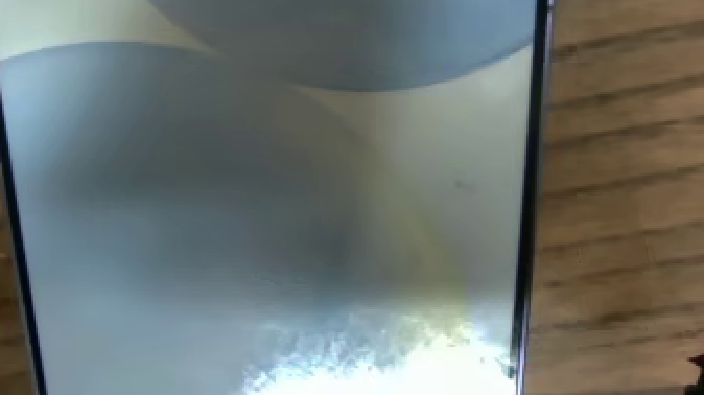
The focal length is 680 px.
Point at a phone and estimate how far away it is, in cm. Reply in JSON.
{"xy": [264, 70], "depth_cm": 9.2}
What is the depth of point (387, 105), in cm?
9.3
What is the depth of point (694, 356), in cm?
11.3
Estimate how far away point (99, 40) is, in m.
0.091
